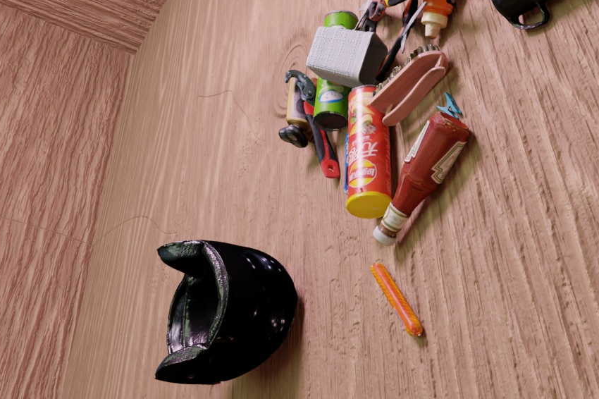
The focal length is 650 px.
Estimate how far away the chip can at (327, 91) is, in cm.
123.4
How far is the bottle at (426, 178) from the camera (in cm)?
90.9
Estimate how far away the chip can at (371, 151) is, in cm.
103.5
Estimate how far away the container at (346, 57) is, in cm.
113.6
